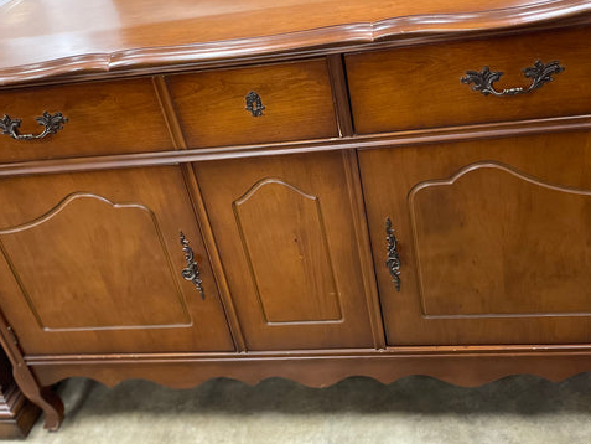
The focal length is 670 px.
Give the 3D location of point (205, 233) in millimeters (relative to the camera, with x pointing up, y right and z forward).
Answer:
(-21, -167, 1238)

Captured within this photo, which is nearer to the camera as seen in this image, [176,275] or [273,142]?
[273,142]

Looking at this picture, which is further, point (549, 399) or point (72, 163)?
point (549, 399)

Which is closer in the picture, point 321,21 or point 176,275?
point 321,21

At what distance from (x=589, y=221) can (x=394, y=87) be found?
40cm

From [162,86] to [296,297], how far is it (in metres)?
0.48

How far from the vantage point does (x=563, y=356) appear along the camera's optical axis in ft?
4.15

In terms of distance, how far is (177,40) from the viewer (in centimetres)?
104

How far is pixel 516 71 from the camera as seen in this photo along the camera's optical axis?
97cm

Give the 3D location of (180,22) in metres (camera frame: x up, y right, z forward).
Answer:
(0.34, -0.20, 1.12)

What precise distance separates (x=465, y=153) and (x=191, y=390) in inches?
37.1

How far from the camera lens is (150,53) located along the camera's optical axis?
1010mm

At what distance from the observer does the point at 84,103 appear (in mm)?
1108

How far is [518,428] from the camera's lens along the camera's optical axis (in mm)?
1392

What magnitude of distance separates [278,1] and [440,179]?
0.41 meters

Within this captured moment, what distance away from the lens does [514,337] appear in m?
1.26

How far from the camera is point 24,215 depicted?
126 cm

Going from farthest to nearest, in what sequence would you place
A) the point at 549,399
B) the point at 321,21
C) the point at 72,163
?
1. the point at 549,399
2. the point at 72,163
3. the point at 321,21

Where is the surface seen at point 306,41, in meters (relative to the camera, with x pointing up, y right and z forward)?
(0.26, 0.02, 0.96)

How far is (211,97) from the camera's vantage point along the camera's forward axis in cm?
107

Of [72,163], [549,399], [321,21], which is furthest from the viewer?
[549,399]

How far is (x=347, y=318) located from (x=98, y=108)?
60cm

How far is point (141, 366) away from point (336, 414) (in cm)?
44
